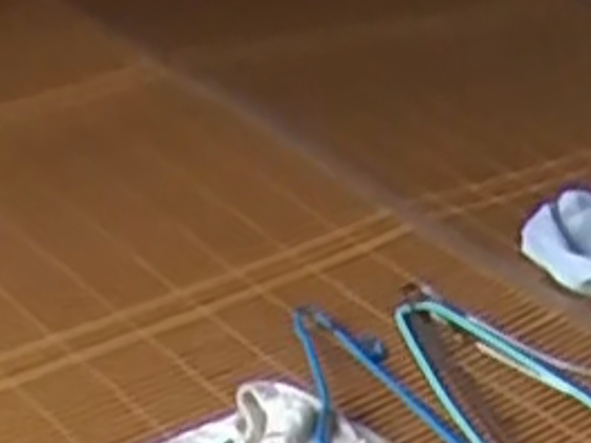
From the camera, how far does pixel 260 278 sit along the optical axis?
103.9cm

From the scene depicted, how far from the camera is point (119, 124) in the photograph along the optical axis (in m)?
1.158

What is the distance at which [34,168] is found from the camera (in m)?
1.092

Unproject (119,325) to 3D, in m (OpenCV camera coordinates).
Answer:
(-0.127, 0.076, 0.971)

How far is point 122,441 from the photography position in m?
0.867

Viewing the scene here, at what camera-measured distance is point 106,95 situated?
1.242m

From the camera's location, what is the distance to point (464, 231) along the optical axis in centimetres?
111.0

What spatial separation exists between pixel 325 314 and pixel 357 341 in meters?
0.033

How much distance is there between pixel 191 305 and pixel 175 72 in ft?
1.187

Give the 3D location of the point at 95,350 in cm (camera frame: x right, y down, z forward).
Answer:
(-14.1, 9.1, 94.3)

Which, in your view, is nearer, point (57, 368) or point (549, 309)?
point (57, 368)

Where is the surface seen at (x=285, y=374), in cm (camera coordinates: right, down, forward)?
(-0.7, 10.6, 92.2)

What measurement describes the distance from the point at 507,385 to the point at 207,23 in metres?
0.639

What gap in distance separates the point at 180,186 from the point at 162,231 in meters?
0.059

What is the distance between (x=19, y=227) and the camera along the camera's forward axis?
3.420 ft

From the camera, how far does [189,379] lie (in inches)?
36.24

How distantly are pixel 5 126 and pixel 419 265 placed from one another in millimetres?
375

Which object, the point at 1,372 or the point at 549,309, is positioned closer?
the point at 1,372

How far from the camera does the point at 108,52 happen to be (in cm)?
137.0

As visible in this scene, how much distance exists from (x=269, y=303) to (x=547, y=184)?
1.137 feet
